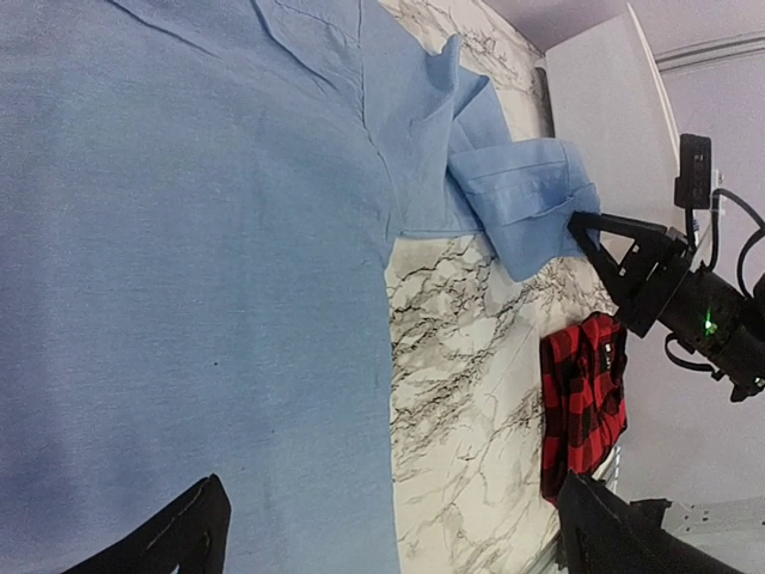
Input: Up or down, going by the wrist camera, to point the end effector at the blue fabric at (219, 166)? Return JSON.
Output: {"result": "up"}
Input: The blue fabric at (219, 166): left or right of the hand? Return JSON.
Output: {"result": "left"}
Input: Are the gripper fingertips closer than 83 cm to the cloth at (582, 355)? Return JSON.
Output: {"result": true}
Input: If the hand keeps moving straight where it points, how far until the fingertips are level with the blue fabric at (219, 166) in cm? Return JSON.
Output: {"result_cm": 12.9}
